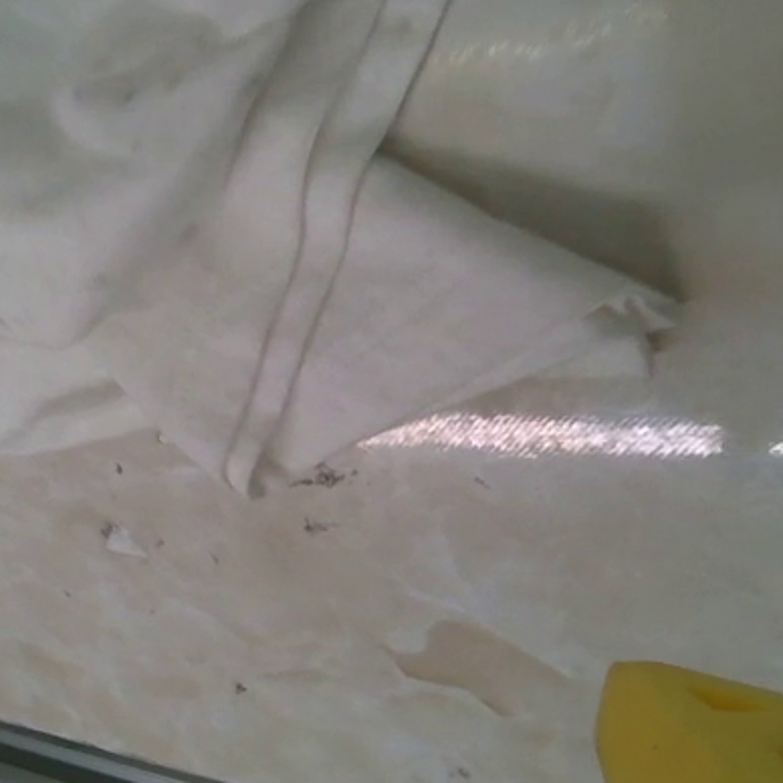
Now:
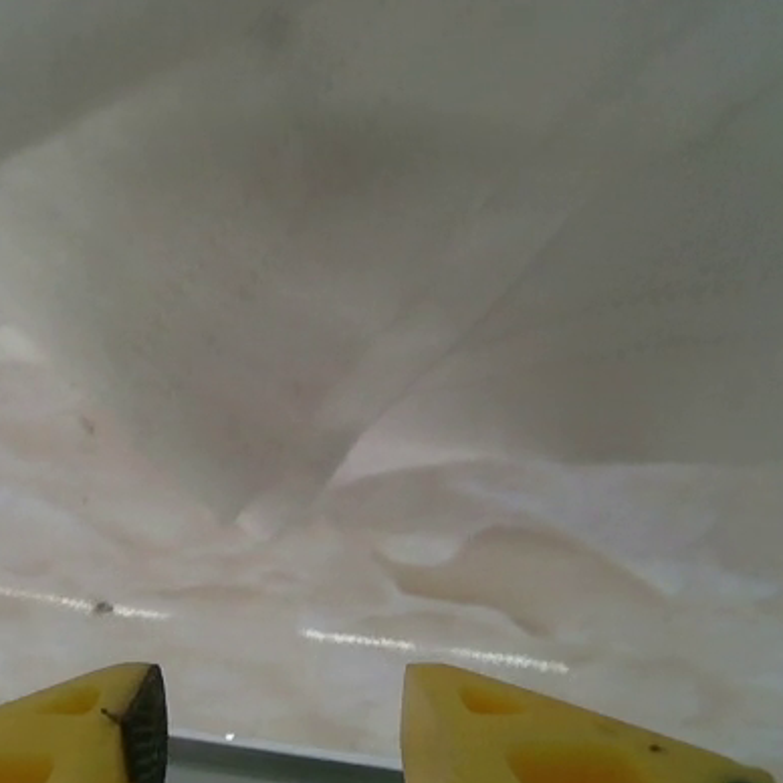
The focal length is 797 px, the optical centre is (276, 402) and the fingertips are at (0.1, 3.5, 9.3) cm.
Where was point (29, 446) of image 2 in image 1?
[188, 572]
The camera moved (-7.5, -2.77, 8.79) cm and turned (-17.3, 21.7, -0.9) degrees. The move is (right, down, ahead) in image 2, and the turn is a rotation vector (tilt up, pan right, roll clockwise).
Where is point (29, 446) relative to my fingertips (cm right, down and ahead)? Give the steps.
In image 1: (188, 572)
Lens distortion: small
Without the rotation = (188, 572) rotated by (17.3, -21.7, 0.9) degrees = (-146, 327)
Shift in x = -146 - 29 = -175 px
Pixels from centre = -146 - 276 = -422 px
Depth = (focal length * move right - pixels from centre * move ahead) / shift = (797 * (-7.5) - (-422) * 8.79) / (-175) = (-5977.5 - (-3709.38)) / (-175) = -2268.12 / (-175) = 13.0 cm
Right of the camera = (x - centre x) * depth / focal length = (29 - 276) * 13.0 / 797 = -4.0 cm
Down from the camera = (y - centre y) * depth / focal length = (446 - 402) * 13.0 / 797 = 0.7 cm
Offset = (right, down, depth) - fingertips = (-4.0, 0.7, 13.0) - (0.1, 3.5, 9.3) = (-4.1, -2.8, 3.7) cm
Between the fingers? no
